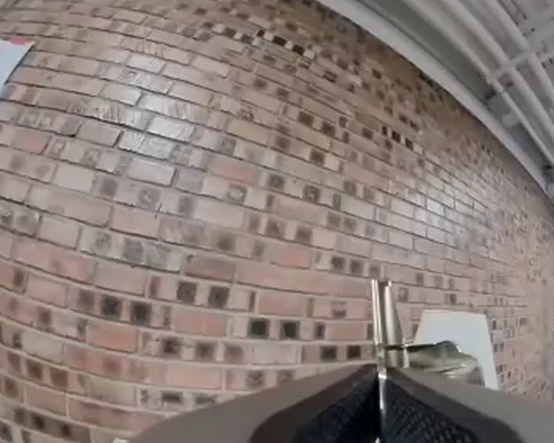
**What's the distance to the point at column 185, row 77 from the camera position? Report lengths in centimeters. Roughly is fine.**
~62cm.

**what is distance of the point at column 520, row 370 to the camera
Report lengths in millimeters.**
~692mm.

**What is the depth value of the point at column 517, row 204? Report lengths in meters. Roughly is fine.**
~1.03m.

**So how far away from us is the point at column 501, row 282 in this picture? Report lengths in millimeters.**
~791mm.

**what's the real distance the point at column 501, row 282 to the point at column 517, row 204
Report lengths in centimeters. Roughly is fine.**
~68cm.

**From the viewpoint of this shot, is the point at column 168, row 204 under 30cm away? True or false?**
False.

